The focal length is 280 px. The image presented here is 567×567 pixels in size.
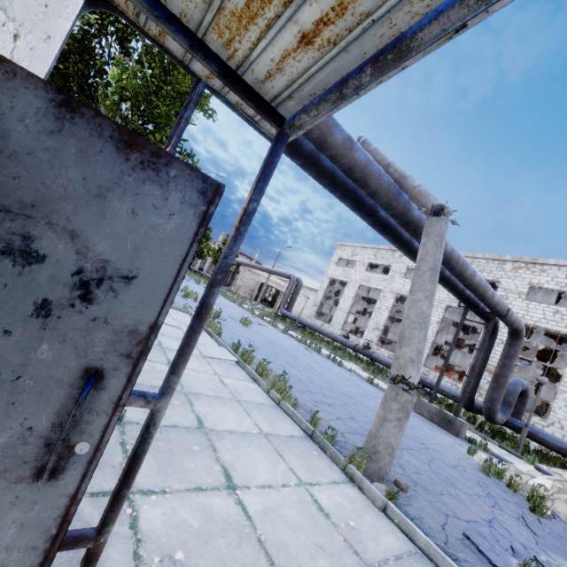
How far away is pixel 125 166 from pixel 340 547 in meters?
3.58

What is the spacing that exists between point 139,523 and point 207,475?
867mm

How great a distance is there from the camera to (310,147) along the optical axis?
592 cm

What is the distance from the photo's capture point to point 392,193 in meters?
6.12

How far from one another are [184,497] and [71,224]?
2.58 metres

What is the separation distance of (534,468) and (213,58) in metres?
11.0

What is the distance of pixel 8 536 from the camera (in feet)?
3.39

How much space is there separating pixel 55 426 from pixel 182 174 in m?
1.07

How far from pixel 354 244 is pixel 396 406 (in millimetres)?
29017

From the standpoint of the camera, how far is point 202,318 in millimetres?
1780

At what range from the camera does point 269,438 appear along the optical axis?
4.19 meters

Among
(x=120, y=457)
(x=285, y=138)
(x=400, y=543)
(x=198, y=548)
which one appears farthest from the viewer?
(x=400, y=543)

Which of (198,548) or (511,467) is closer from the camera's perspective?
(198,548)

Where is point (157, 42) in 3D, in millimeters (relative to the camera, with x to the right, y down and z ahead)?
(-1953, -3722, 4387)

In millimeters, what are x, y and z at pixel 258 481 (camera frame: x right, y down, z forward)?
(-279, 2191, 3137)

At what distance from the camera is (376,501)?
3.65 m

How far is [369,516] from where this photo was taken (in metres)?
3.38

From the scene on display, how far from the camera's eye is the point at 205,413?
413 cm

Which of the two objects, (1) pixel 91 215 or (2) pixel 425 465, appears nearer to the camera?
(1) pixel 91 215

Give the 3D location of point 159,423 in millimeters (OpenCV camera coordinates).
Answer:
(-768, 861, 1749)

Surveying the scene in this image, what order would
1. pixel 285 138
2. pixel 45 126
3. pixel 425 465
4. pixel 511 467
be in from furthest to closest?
pixel 511 467 > pixel 425 465 > pixel 285 138 > pixel 45 126

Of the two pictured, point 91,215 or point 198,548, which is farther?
point 198,548

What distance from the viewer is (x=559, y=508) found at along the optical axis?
622 centimetres
